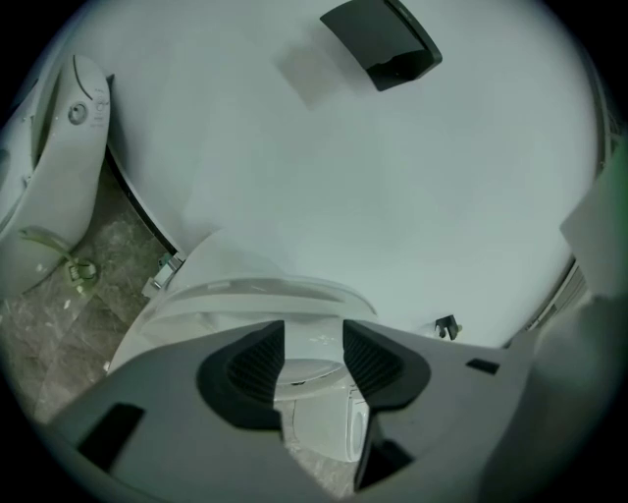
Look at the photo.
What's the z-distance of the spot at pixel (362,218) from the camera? Somewhere near 361 millimetres.
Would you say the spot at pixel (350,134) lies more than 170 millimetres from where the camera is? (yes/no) Yes
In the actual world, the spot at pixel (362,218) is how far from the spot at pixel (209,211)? 459 millimetres
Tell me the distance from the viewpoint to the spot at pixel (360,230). The camera is 381 millimetres from the spot at pixel (360,230).
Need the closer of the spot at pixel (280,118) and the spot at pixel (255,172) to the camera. The spot at pixel (280,118), by the look of it.
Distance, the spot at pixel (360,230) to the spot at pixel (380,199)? Estimated: 94 millimetres.
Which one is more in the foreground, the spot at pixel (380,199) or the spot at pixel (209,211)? The spot at pixel (380,199) is nearer the lens.
